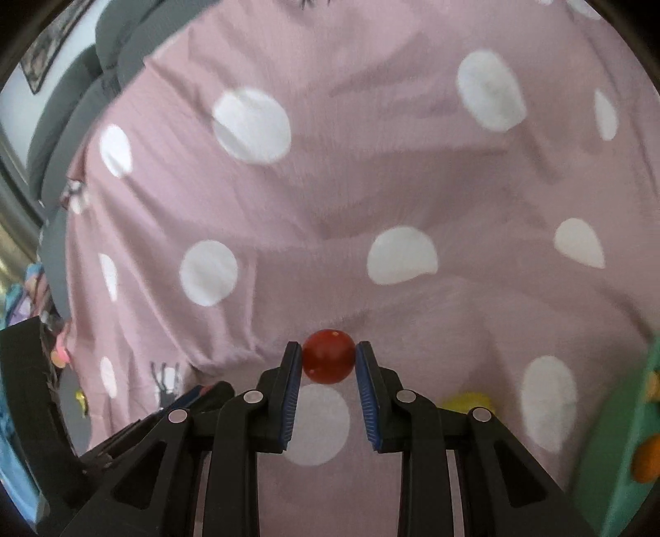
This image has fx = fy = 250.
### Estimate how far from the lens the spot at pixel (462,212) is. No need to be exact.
21 cm

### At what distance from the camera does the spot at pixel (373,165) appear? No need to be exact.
19 cm

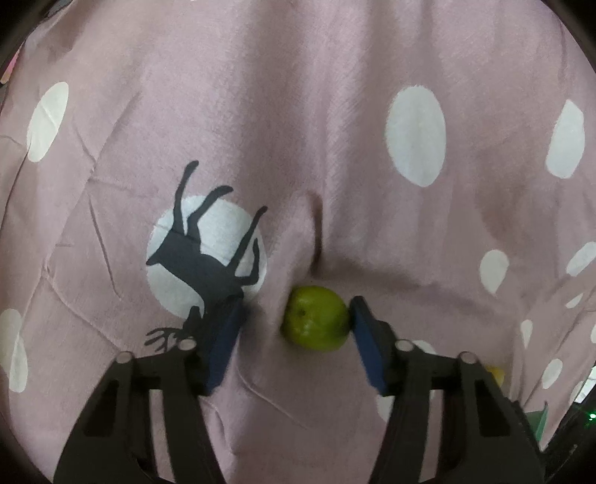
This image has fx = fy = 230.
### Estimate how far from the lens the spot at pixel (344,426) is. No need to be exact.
11 cm

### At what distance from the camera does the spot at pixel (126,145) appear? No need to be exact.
9 cm

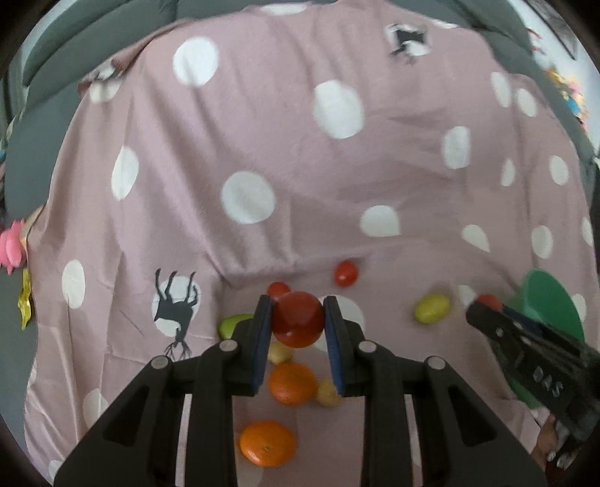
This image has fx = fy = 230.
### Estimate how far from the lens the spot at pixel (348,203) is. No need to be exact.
33 cm

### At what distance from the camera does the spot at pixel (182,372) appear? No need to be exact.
7 cm

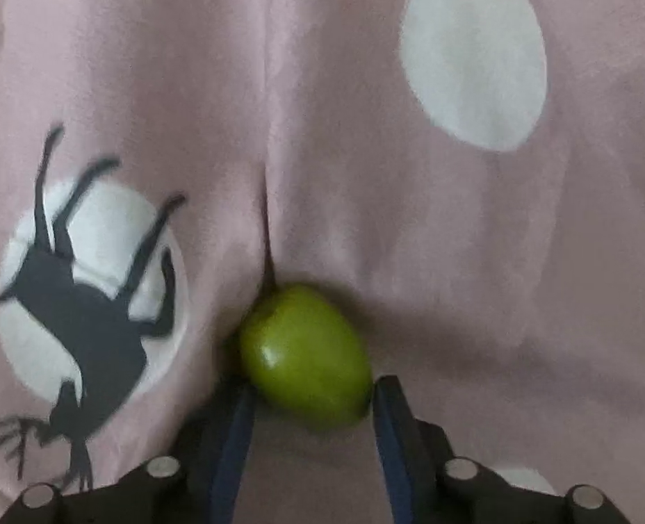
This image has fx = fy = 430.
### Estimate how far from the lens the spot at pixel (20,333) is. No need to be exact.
10 cm

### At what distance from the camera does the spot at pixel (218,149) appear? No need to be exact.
11 cm

